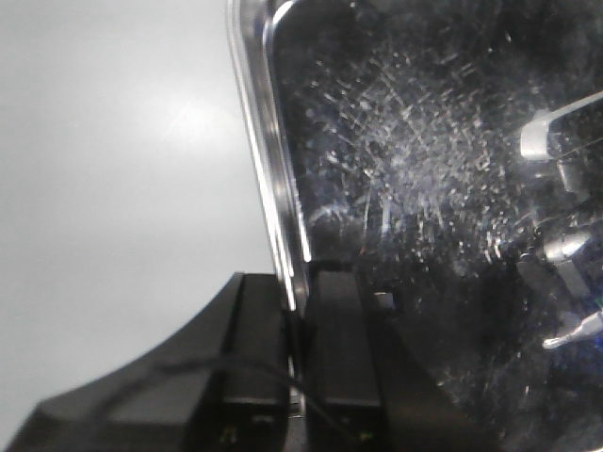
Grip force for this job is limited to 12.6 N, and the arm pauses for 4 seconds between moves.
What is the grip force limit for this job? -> 12.6 N
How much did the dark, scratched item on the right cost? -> Can't tell from the photo
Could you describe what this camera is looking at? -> A plain pale grey surface fills the left side, and a dark, shiny, heavily scratched or speckled area fills the right, with a shiny raised rim running between them. Some pale, glossy shapes show at the right edge. A dark gripper reaches in from the bottom, near the rim.
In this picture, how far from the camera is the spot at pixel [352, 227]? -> Roughly 16.8 centimeters from the viewpoint.
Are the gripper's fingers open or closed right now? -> Closed, or very nearly closed
